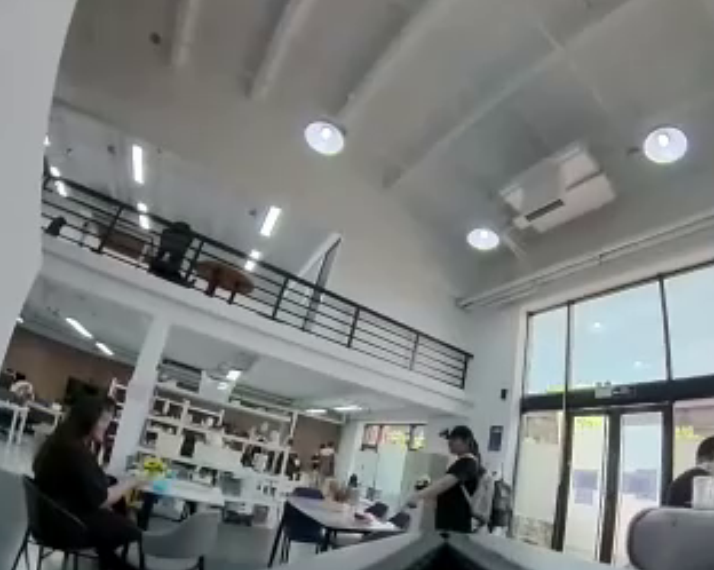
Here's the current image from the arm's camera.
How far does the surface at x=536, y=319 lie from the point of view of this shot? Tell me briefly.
Measured from the camera, the surface at x=536, y=319 is 549.2 cm away.
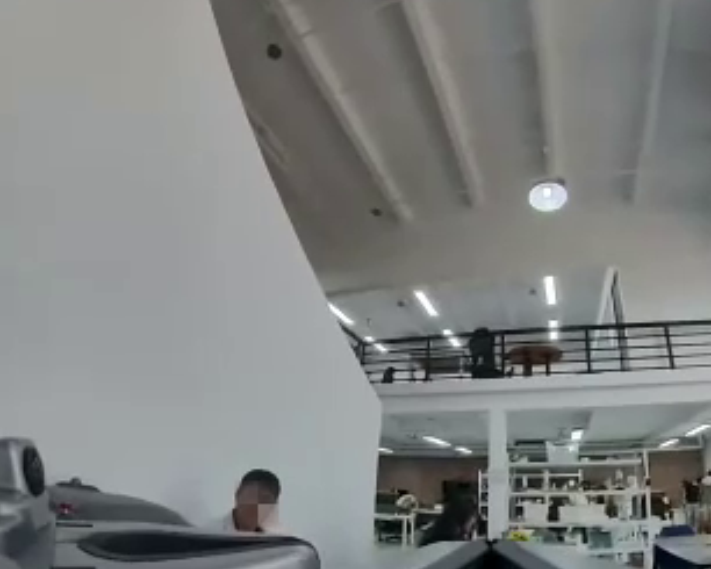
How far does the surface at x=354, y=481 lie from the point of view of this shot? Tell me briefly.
Measured from the camera, the surface at x=354, y=481 is 261.1 cm away.
